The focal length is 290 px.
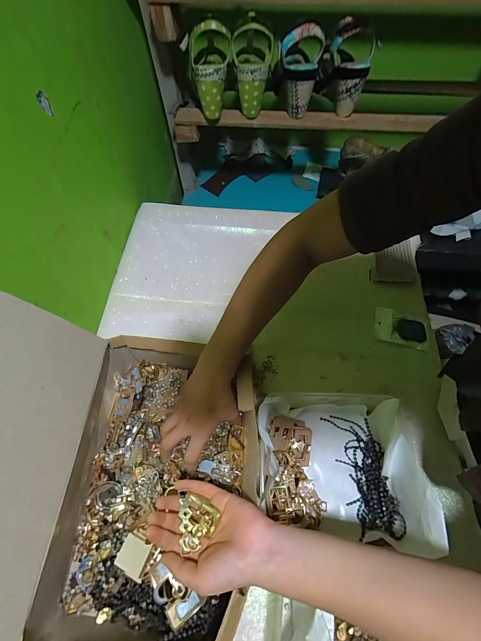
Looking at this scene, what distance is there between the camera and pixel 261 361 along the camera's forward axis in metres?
0.496

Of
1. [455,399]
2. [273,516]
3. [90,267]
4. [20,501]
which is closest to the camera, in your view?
[20,501]

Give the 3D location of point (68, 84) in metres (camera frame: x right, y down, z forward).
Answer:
(-0.315, -0.433, 0.525)

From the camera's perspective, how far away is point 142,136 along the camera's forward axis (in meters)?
0.729

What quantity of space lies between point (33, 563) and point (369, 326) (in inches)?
21.60

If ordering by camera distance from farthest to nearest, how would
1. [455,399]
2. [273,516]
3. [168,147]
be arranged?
[168,147] → [455,399] → [273,516]

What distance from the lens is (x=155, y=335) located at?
51.9cm

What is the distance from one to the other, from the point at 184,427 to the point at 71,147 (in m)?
0.442

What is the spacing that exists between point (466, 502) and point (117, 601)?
470 mm

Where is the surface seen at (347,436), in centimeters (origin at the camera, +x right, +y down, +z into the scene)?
(16.5, 17.8, 44.1)

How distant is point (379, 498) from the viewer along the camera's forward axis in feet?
1.264

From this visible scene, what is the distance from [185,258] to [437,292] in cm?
100.0

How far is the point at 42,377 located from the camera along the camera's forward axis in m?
0.310

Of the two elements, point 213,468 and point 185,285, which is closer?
point 213,468

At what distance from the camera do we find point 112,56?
0.492 meters

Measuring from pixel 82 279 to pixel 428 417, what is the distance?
0.602m

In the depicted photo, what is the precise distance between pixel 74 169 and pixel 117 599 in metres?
0.594

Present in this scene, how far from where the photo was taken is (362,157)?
2.739ft

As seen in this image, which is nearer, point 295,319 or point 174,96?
point 295,319

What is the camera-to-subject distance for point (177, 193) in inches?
36.56

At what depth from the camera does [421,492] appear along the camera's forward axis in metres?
0.351

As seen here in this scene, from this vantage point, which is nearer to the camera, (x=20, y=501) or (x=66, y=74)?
(x=20, y=501)

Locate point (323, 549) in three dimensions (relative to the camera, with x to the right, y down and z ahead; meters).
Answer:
(0.075, 0.207, 0.259)
